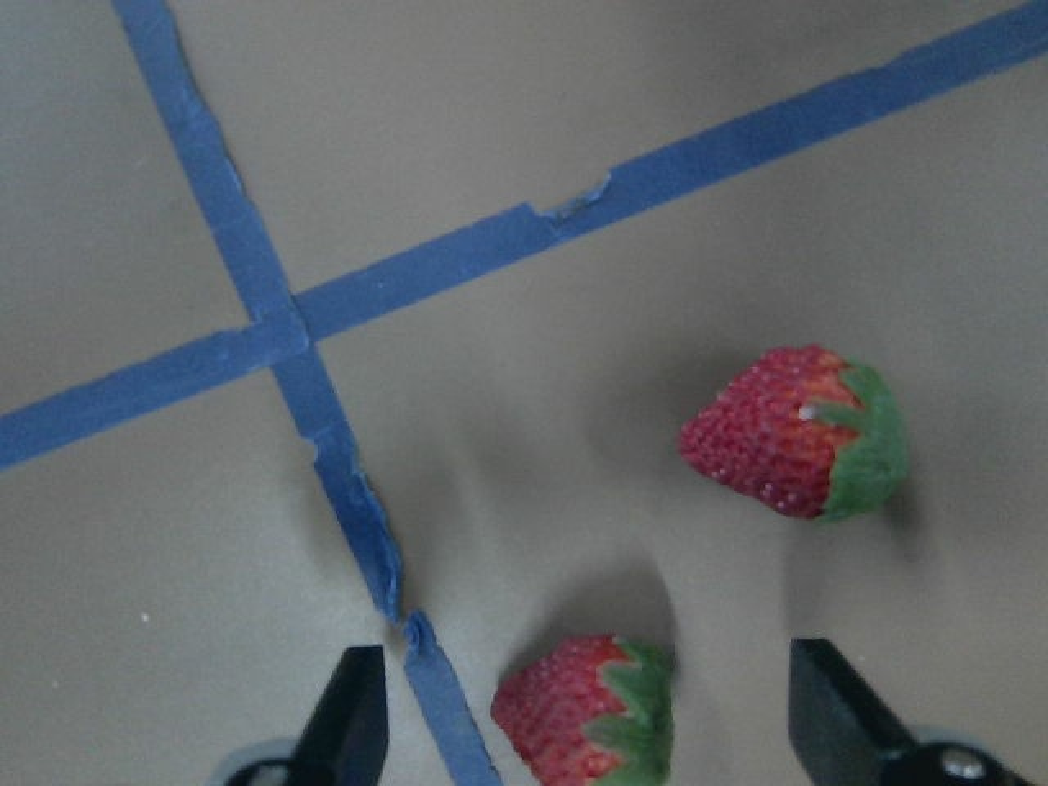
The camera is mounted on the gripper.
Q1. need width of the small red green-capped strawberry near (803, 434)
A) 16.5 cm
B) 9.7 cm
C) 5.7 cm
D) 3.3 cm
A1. D)

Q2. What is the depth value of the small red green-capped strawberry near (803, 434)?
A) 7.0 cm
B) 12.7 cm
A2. B)

